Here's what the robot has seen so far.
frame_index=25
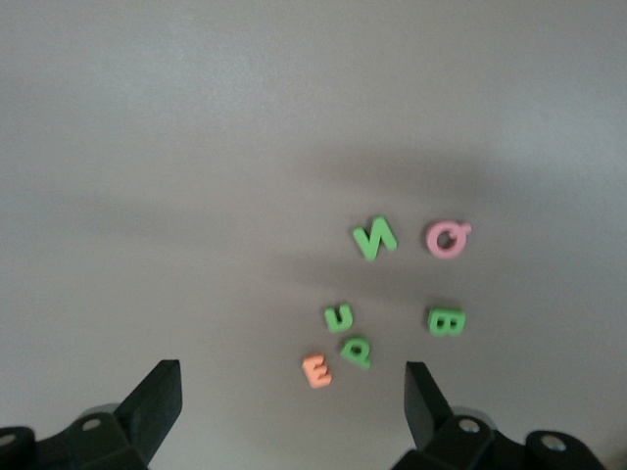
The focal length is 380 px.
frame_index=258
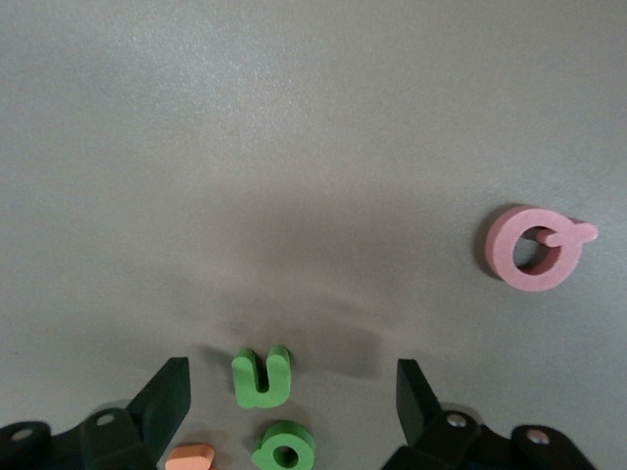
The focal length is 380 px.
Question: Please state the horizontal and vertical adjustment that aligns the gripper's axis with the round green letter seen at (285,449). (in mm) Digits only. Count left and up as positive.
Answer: +4, -34

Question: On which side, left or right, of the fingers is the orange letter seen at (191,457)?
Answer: left

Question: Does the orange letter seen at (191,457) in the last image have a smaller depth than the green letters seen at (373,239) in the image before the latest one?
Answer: yes

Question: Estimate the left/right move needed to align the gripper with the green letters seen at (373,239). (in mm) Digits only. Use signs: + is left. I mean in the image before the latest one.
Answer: -60

